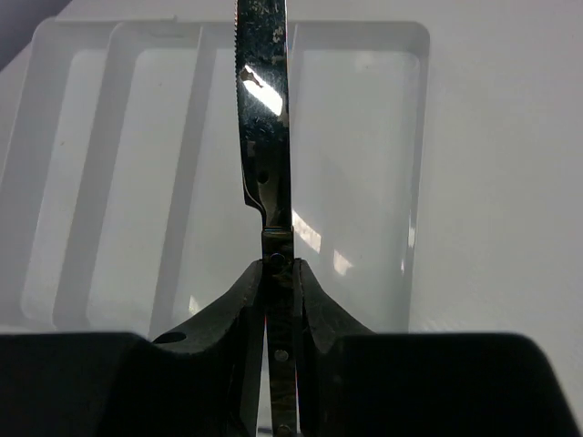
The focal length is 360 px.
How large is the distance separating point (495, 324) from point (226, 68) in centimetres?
30.1

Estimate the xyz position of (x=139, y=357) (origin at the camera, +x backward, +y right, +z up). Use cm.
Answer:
(-3.5, -1.5, -1.3)

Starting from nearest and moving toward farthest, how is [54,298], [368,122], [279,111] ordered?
[279,111] → [368,122] → [54,298]

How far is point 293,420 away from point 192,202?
0.692 ft

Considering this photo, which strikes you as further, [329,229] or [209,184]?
[209,184]

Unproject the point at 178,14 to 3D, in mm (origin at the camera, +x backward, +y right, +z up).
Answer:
(-343, -110, 200)

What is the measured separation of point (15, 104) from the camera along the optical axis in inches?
14.36

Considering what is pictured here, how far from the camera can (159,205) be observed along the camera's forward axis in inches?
12.26

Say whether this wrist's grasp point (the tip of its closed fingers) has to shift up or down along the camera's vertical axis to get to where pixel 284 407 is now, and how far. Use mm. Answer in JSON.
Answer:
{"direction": "down", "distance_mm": 52}

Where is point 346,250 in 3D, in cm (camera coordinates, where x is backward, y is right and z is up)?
(-27.7, 4.1, -2.3)

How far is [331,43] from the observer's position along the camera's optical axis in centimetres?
30.2

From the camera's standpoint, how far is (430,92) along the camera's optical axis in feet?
0.95

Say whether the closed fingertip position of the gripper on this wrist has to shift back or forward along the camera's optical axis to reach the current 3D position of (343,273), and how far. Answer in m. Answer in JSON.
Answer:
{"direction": "forward", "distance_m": 0.125}

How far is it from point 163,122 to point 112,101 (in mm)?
46

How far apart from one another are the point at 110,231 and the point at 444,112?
0.30m

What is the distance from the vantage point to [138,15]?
0.35m

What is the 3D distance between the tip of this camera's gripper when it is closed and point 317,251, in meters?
0.13

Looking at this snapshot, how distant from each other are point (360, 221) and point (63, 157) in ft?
0.93

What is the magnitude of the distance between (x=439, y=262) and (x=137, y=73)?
1.038 feet

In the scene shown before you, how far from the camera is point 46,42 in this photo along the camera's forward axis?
32.4cm

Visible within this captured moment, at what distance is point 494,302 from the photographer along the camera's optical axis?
257 mm

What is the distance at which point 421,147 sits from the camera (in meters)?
0.27

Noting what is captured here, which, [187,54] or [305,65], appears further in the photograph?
[187,54]

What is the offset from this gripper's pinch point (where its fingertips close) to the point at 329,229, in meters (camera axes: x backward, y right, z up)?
(-0.133, 0.033, 0.012)

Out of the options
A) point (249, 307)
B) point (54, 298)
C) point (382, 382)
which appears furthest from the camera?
point (54, 298)

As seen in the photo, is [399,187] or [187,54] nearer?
[399,187]

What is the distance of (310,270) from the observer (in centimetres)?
13.1
